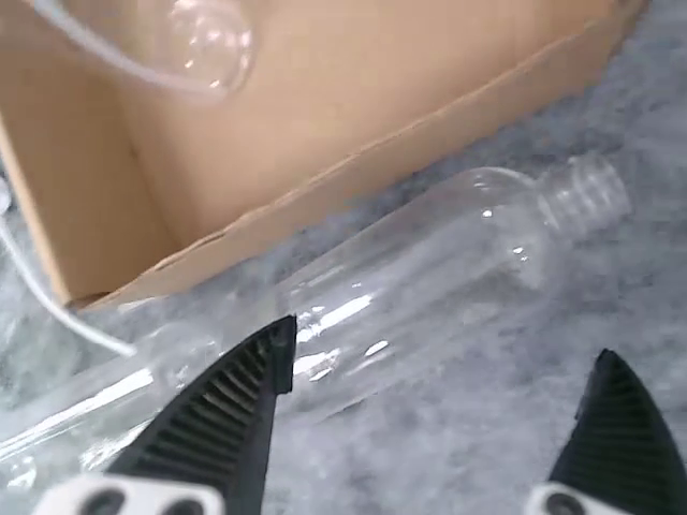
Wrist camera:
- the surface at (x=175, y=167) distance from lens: 18.3 centimetres.
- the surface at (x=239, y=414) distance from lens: 9.6 centimetres.
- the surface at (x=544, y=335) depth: 14.3 centimetres.
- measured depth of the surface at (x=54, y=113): 15.7 centimetres.
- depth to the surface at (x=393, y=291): 15.7 centimetres.
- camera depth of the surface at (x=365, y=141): 15.7 centimetres.
